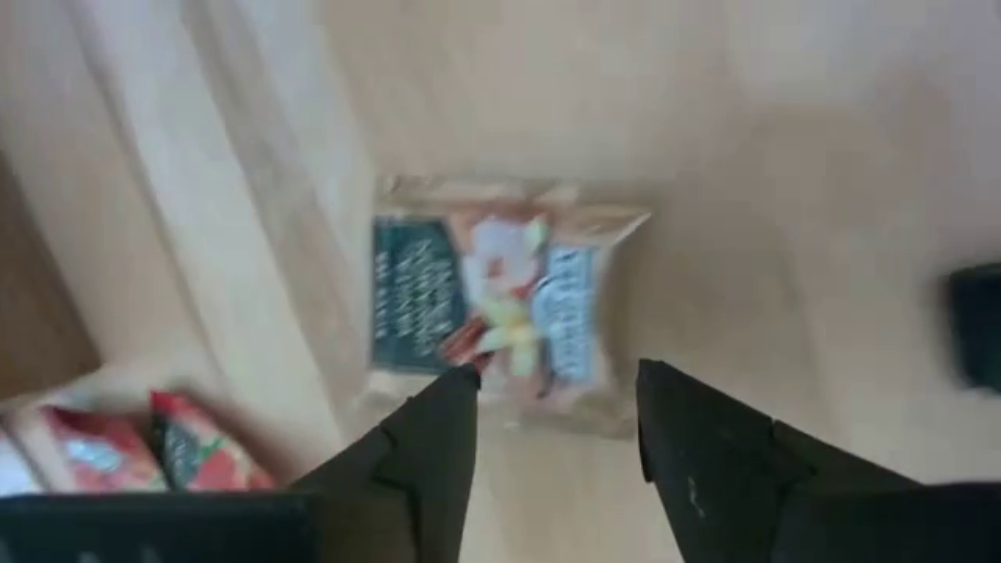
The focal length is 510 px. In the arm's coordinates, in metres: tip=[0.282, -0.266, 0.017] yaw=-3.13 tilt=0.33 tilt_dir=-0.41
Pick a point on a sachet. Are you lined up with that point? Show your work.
Sachet: at (504, 297)
Where the gripper would land: (563, 356)
Gap right in the picture: about -0.015 m
Gap up in the picture: about 0.013 m
Picture right, in the arm's axes = (cos(yaw), sin(yaw)) = (cos(-3.13), sin(-3.13)) = (-1.000, -0.012)
Picture up, in the arm's axes = (-sin(yaw), cos(yaw)) = (0.012, -1.000)
Move = gap right * picture right + gap up * picture up = -0.015 * (-1.000, -0.012) + 0.013 * (0.012, -1.000) = (0.015, -0.013) m
New position = tip + move = (0.282, -0.266) + (0.015, -0.013) = (0.297, -0.279) m
Distance to move = sqrt(0.015^2 + (-0.013)^2) = 0.01985 m
Lined up (within 0.02 m)? 0.01985 < 0.02, so yes
